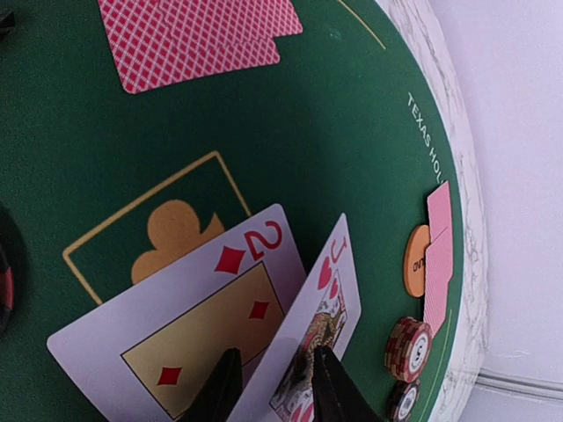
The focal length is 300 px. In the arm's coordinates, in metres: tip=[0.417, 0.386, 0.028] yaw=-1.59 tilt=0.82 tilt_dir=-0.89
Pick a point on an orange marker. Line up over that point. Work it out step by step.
Orange marker: pixel (415, 260)
Spot straight below the gripper: (257, 352)
Gap right in the image: about 0.121 m
Gap up in the image: about 0.020 m
Image right, in the arm's axes = (cos(yaw), sin(yaw)) = (cos(-1.59), sin(-1.59)) = (-0.019, -1.000)
Image up, in the arm's axes = (-sin(yaw), cos(yaw)) = (1.000, -0.019)
Move = gap right * image right + gap up * image up = 0.121 * (-0.019, -1.000) + 0.020 * (1.000, -0.019) = (0.018, -0.121) m
Goal = tip + move = (0.417, 0.386) + (0.018, -0.121) = (0.435, 0.265) m
Distance to move = sqrt(0.018^2 + (-0.121)^2) = 0.122 m
Lined up to begin with (within 0.02 m)? 0.122 >= 0.02, so no
